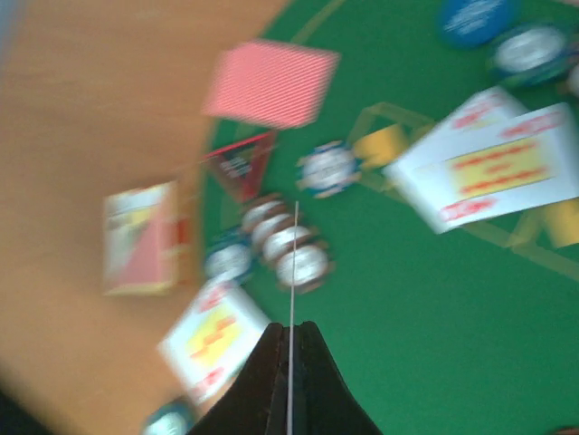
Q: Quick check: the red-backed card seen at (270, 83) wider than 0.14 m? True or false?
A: False.
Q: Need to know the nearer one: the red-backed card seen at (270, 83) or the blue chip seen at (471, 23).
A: The blue chip.
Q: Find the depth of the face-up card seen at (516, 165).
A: 0.238 m.
